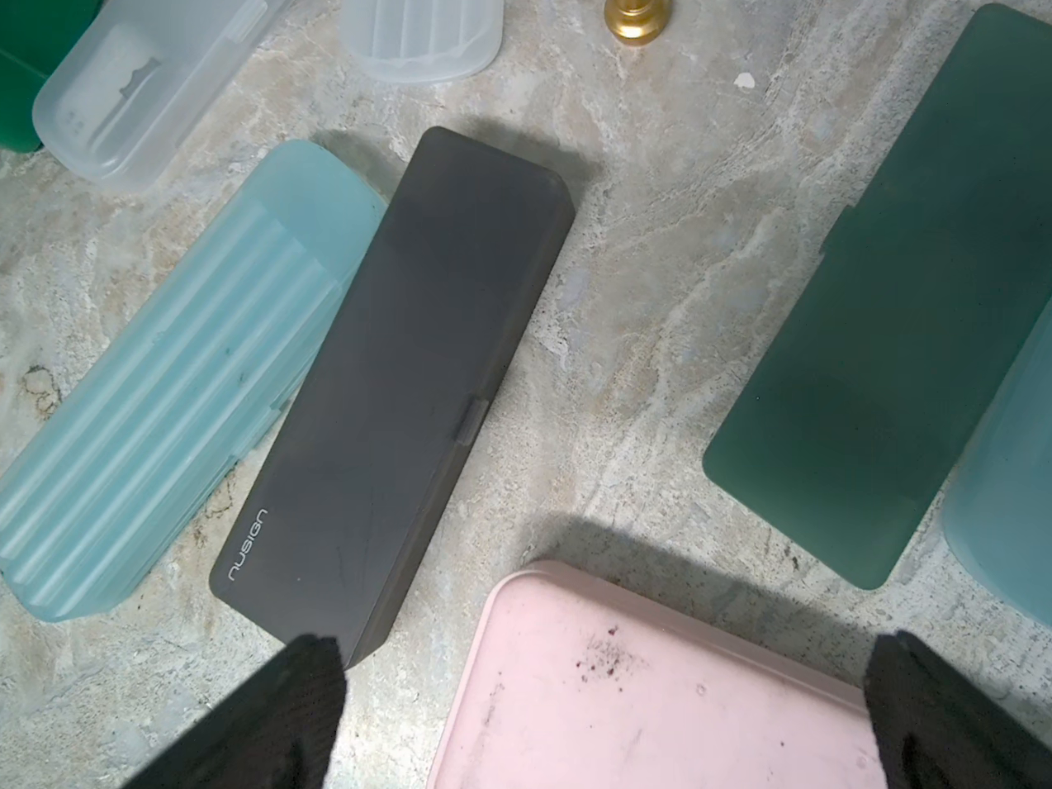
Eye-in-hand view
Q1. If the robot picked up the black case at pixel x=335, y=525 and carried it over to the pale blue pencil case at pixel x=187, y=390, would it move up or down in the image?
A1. up

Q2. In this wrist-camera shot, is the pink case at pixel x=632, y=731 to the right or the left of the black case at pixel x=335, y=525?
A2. right

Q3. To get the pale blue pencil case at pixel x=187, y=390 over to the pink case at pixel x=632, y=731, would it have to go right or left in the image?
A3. right

